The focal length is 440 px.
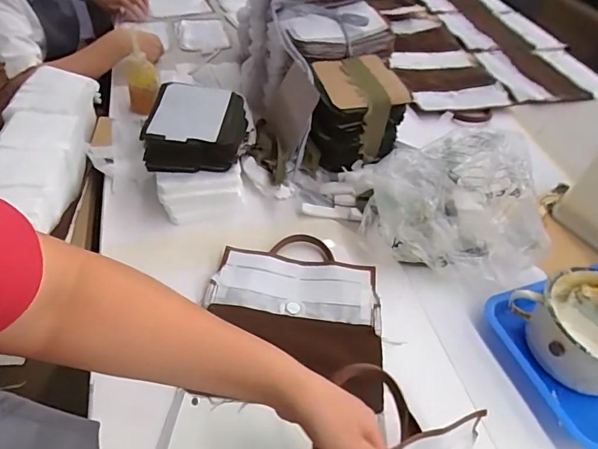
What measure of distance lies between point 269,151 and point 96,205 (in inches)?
12.83

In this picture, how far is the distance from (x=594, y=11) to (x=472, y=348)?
1.925m

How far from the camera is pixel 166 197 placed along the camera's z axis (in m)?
0.701

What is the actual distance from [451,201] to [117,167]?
1.970ft

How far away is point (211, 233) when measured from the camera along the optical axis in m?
0.736

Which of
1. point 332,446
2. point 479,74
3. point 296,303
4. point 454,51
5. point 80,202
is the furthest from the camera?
point 454,51

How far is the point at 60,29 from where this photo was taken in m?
1.163

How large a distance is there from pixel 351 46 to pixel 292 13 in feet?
0.421

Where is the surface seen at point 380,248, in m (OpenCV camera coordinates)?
(0.128, 0.037, 0.681)

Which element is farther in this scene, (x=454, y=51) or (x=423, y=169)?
(x=454, y=51)

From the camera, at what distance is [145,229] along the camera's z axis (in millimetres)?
747

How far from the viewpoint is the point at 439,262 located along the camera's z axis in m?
0.669

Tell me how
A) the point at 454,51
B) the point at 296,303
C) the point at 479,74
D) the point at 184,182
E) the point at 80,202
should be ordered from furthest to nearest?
1. the point at 454,51
2. the point at 479,74
3. the point at 80,202
4. the point at 184,182
5. the point at 296,303

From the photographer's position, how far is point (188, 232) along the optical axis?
0.740 metres

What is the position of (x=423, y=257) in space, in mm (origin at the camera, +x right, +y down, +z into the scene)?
(187, 49, 655)

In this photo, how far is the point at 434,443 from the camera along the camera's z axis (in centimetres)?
41.6

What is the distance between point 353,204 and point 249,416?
39.0 cm

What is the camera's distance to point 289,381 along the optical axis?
0.346m

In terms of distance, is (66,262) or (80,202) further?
(80,202)

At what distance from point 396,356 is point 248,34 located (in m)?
0.819

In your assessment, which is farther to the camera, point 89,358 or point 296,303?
point 296,303

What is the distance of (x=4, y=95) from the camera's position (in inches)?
32.93

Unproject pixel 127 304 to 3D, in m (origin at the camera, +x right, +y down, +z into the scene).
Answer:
(-0.129, 0.060, 0.327)
